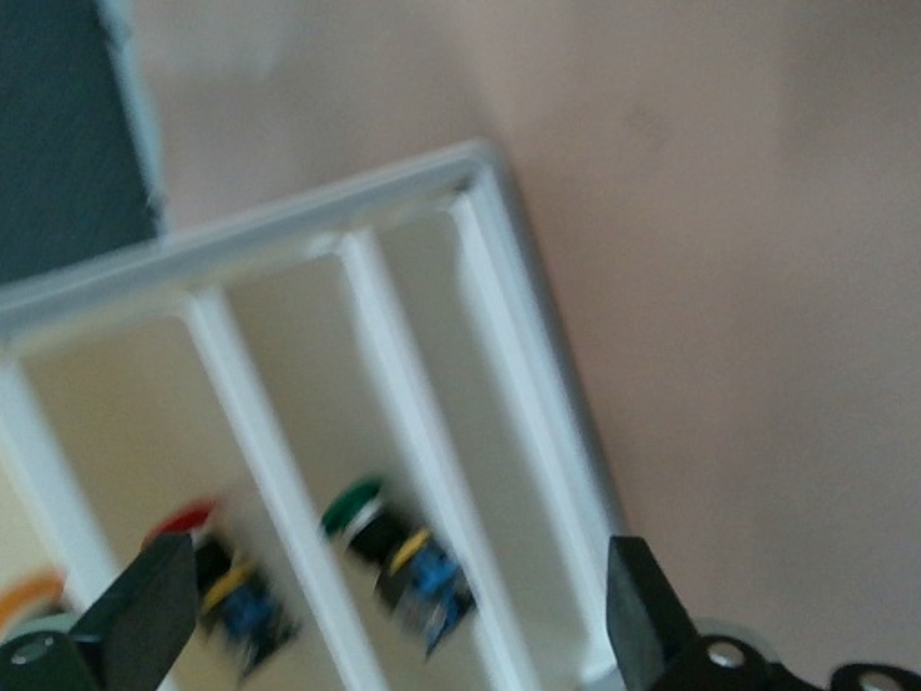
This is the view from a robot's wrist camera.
**Question:** If the gripper were moved to the right, would it end up farther from the green cap at (353,503)? Write 1 for yes and 0 for no.
**Answer:** 1

**Question:** how far and which way, in camera directions (left/right, up/down, forward/back), is the green cap at (353,503) from the drawer fronts at (406,375)? [mm]
**Answer:** left by 27, down by 64 and forward by 35

